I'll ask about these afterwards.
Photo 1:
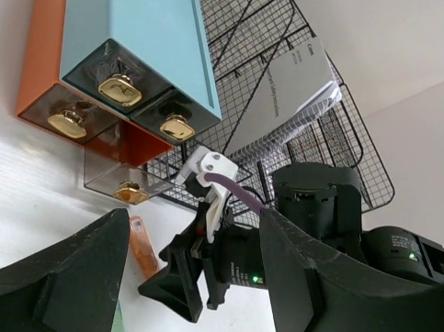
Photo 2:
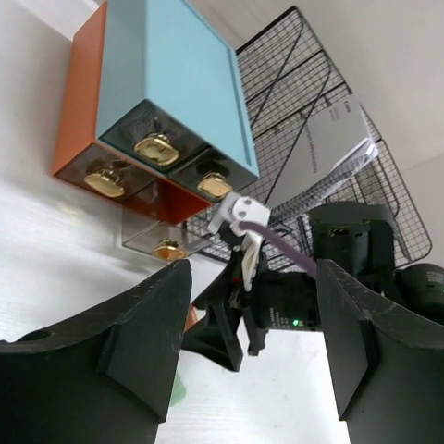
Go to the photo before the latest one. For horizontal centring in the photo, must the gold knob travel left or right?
Right.

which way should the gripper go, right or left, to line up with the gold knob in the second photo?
Left.

